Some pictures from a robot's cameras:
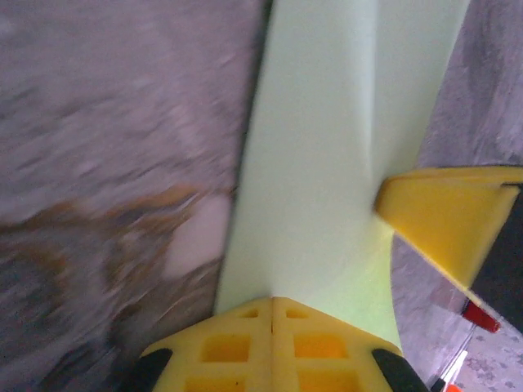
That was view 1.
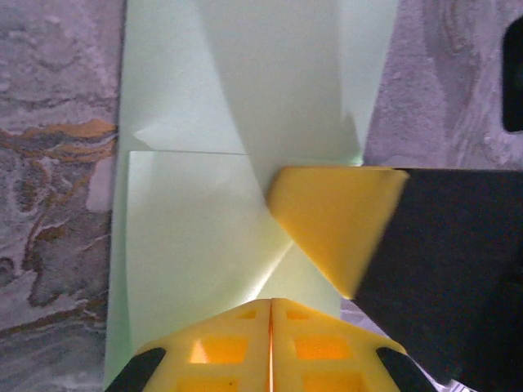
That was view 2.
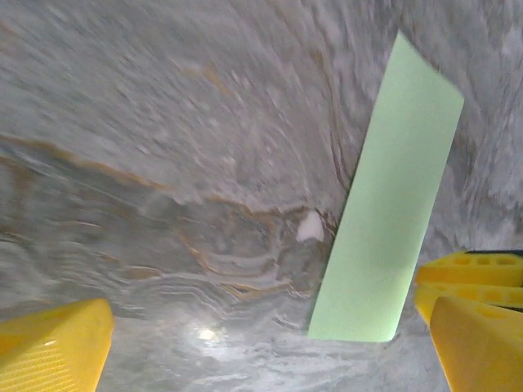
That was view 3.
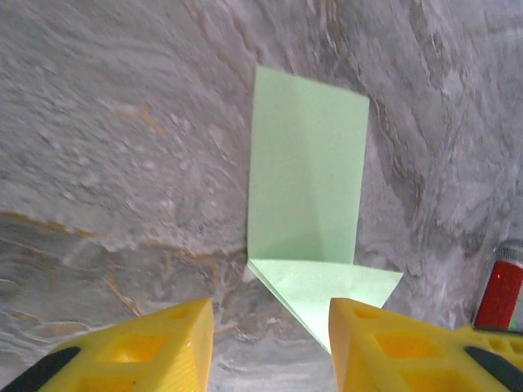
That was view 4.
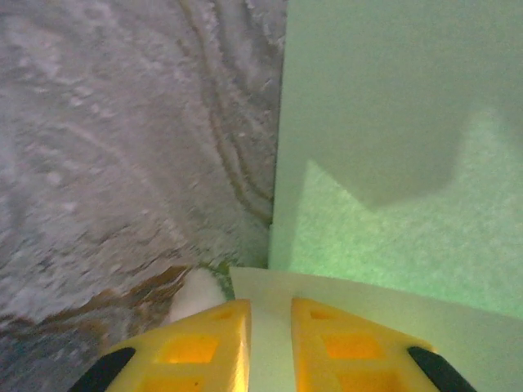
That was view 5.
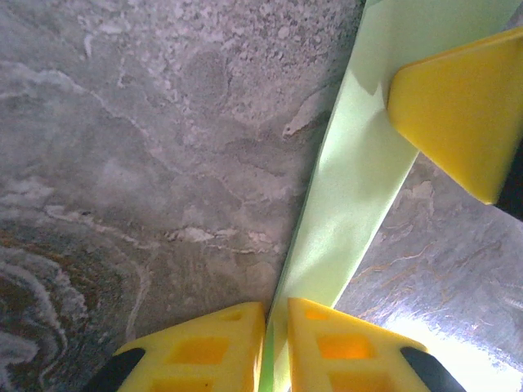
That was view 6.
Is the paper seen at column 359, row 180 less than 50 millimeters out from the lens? No
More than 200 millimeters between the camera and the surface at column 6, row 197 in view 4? No
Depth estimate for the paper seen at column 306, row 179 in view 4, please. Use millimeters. 196
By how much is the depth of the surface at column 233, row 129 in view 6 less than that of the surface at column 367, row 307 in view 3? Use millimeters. 153
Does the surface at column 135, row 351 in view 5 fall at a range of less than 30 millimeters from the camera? No
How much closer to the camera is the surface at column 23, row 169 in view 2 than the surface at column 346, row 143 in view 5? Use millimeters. 49
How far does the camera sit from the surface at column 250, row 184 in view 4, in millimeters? 168
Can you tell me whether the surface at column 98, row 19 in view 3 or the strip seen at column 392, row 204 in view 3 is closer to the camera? surface at column 98, row 19 in view 3
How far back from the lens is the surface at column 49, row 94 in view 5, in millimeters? 64
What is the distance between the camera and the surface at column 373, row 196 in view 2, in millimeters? 79
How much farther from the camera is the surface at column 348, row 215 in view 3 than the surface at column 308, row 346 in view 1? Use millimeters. 129
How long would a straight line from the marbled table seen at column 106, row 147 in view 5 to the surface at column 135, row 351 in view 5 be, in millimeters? 45
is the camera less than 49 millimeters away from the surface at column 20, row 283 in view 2 No
